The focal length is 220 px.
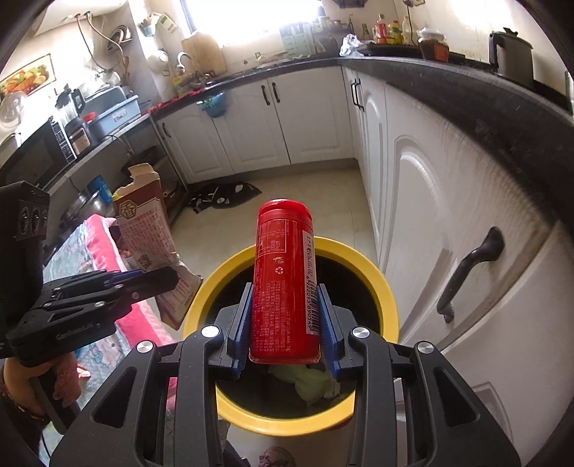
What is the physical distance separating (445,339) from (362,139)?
0.86m

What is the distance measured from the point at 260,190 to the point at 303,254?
1.39 metres

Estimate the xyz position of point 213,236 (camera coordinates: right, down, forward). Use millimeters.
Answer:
(-412, 3, 1232)

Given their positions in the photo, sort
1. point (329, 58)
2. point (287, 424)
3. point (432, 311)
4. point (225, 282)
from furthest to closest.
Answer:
point (329, 58), point (225, 282), point (432, 311), point (287, 424)

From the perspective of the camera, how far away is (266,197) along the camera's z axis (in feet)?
4.52

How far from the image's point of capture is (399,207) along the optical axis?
1.279 ft

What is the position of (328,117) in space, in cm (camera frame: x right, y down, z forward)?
(25.2, -67.7, 111.9)

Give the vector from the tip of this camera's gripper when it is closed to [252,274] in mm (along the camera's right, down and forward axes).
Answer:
(-53, 25, 212)

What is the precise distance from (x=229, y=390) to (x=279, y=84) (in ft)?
4.26

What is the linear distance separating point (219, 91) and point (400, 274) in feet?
4.26

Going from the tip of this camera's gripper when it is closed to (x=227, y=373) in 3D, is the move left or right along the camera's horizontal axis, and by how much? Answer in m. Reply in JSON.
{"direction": "left", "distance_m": 0.021}

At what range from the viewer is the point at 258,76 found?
98.4 centimetres

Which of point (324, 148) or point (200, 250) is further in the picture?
point (324, 148)

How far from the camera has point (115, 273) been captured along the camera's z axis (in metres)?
0.14

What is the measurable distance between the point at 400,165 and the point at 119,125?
1.53 meters

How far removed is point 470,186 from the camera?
12.7cm

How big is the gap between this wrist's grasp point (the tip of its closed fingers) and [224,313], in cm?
4.5

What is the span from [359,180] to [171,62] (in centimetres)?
183.1

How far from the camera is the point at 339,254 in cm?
29.5

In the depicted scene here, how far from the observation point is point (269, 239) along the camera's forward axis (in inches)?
4.57

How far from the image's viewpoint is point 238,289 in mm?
335

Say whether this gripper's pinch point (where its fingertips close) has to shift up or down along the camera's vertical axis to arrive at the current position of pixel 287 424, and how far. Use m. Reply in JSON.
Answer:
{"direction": "down", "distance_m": 0.150}

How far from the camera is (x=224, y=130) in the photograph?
1.26 metres

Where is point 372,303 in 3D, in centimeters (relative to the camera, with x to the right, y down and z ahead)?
(11.1, 8.5, 25.3)

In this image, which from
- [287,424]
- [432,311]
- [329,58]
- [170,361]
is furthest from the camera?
[329,58]

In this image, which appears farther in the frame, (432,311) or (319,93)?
(319,93)

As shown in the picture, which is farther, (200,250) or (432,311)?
(200,250)
